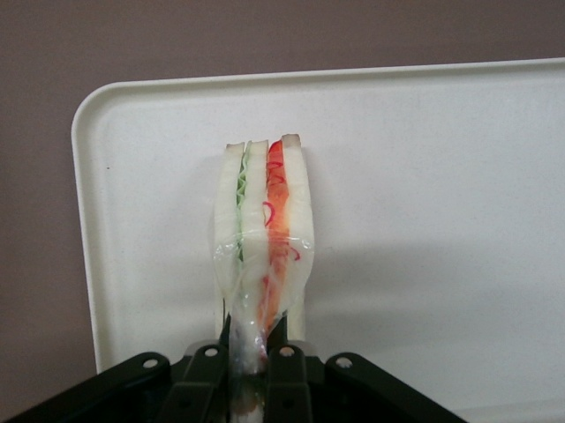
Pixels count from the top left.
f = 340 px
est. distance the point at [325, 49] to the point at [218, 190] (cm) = 13.4
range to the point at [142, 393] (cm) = 10.1
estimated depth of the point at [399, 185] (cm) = 24.2
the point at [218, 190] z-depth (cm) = 17.6
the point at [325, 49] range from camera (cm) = 23.6
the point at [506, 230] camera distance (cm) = 24.8
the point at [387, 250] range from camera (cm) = 24.3
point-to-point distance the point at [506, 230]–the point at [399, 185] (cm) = 8.7
